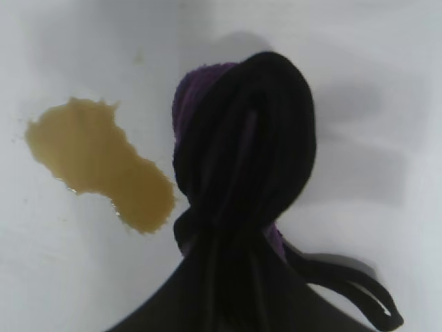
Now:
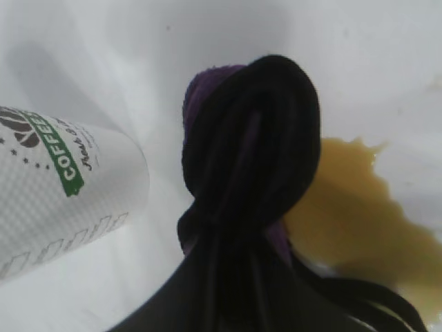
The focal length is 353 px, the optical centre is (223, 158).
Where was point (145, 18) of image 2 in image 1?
out of view
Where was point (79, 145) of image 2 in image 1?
out of view
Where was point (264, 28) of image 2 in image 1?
out of view
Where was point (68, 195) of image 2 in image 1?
out of view
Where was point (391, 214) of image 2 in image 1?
[133, 152]
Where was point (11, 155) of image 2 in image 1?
out of view
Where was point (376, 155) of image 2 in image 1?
[119, 109]
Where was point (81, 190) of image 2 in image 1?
out of view
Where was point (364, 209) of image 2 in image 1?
[117, 150]
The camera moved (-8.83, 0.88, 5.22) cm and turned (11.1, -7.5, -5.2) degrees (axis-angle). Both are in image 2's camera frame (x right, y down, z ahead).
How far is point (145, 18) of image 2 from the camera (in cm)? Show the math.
In image 1: out of view, so can't triangulate
Depth: about 19.3 cm
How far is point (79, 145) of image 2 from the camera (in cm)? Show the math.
In image 1: out of view, so can't triangulate
Depth: about 15.4 cm
